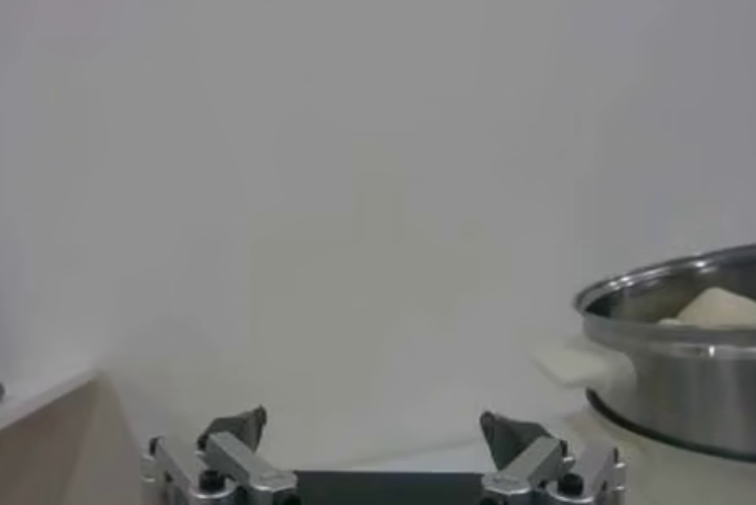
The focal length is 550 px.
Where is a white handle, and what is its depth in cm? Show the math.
Location: (578, 363)
Endpoints: (533, 358), (633, 368)
Apparent span = sqrt((633 - 533)^2 + (368 - 358)^2) = 100 px
Real span: about 7.0 cm
Distance from the camera = focal length * real span / apparent span = 550 * 7.0 / 100 = 38.5 cm
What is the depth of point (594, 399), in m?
0.398
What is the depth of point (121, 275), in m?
0.776
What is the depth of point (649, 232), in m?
0.678
